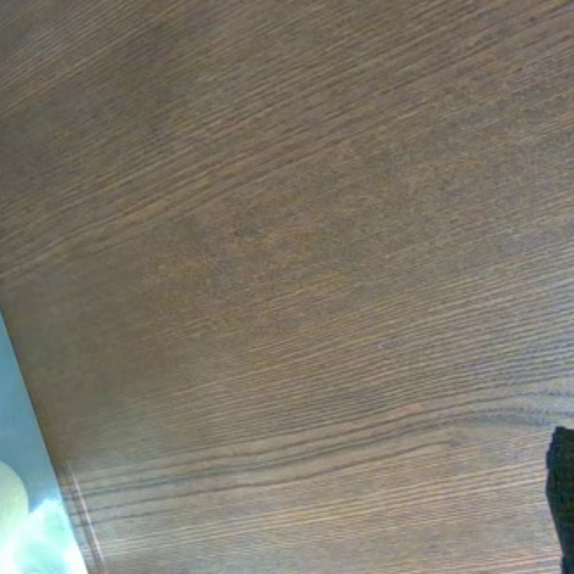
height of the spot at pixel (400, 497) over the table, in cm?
Its height is 0.0 centimeters.
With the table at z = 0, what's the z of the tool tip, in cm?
I'd estimate 21.6 centimeters.
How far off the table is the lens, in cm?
It's 30.0 centimeters up.
